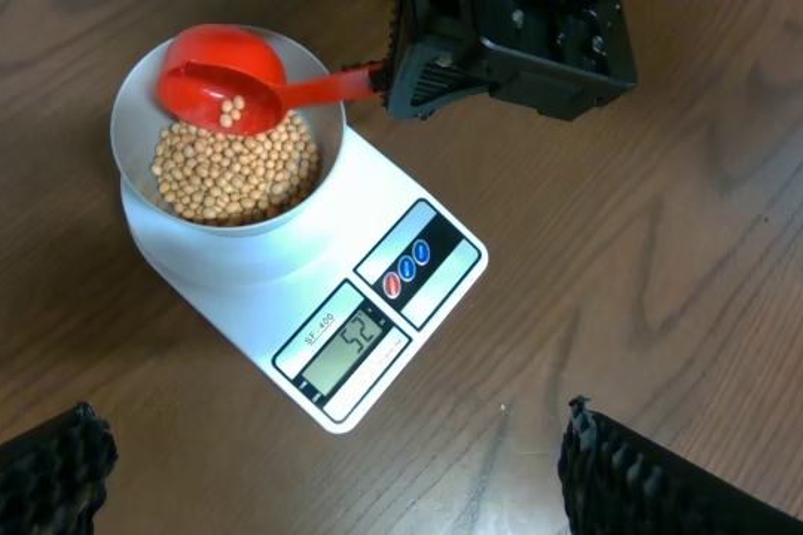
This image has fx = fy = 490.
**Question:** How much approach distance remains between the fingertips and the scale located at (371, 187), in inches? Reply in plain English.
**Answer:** Looks like 9.1 in.

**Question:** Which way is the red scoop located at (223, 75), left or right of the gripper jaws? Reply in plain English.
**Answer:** Left, judging by the image.

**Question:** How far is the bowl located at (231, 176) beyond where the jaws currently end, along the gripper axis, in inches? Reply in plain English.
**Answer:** I'd say 7.8 in.

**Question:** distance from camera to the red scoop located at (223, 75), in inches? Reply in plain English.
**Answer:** 9.4 in.

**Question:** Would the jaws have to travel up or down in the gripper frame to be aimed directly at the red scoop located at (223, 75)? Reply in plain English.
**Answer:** Go up.

